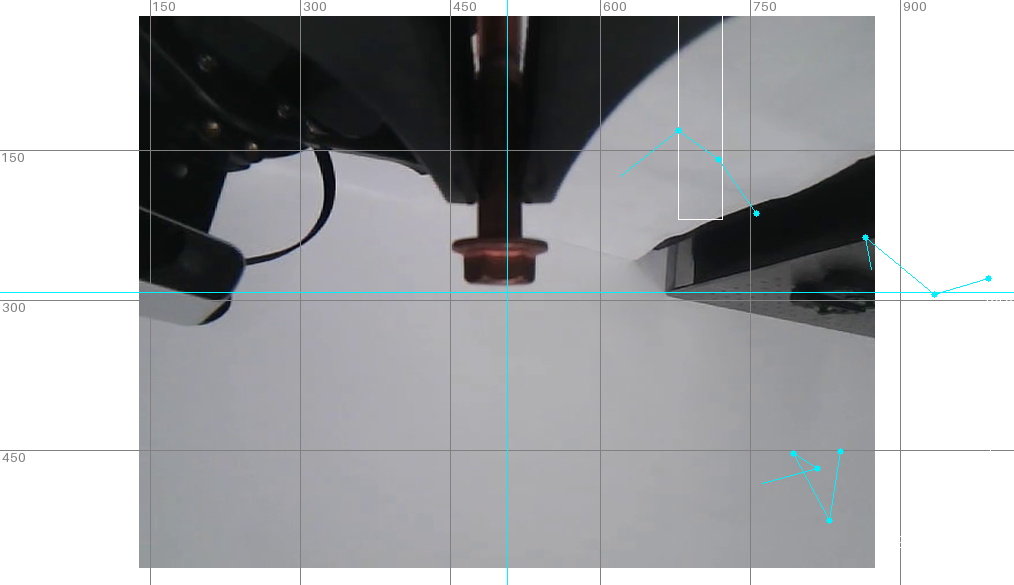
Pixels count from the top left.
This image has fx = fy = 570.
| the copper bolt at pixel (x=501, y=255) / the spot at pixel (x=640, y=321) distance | 760 mm. |
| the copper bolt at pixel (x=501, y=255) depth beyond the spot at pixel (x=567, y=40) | 49 mm. |
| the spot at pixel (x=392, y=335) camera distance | 727 mm. |
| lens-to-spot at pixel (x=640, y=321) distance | 844 mm. |
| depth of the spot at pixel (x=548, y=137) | 88 mm. |
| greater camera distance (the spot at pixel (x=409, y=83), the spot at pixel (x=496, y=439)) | The spot at pixel (x=496, y=439). |
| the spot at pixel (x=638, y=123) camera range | 489 mm. |
